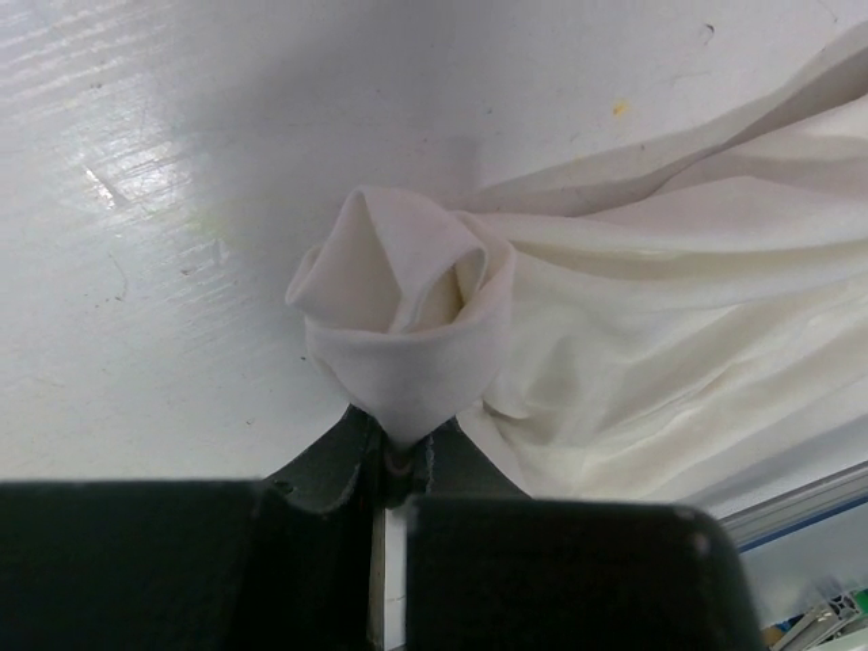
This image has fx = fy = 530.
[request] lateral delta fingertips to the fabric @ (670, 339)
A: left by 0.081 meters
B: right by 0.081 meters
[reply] B: right by 0.081 meters
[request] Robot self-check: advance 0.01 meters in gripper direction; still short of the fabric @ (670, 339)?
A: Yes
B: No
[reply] A: Yes
